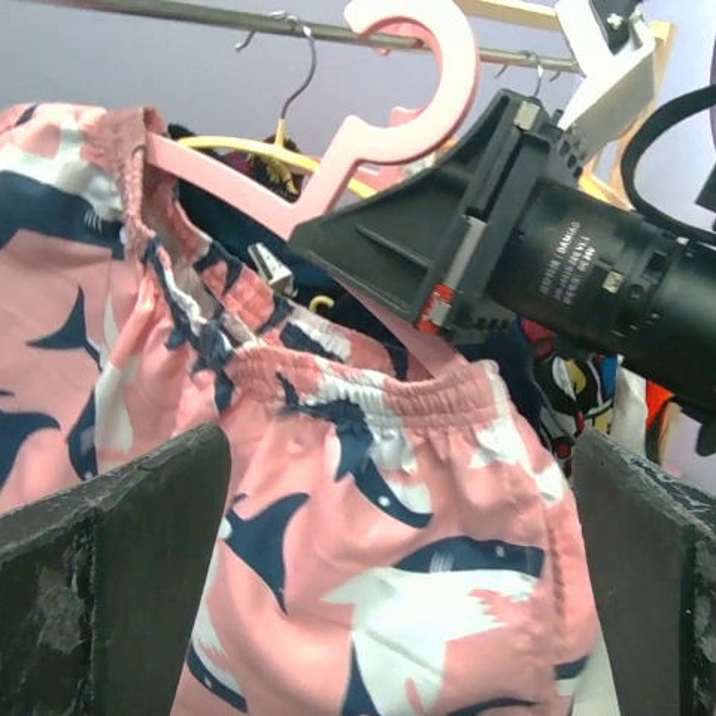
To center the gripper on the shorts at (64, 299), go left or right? Left
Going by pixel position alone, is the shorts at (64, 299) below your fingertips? No
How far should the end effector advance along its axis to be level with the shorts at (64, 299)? ~0.162 metres
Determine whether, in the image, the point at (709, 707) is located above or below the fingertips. Below
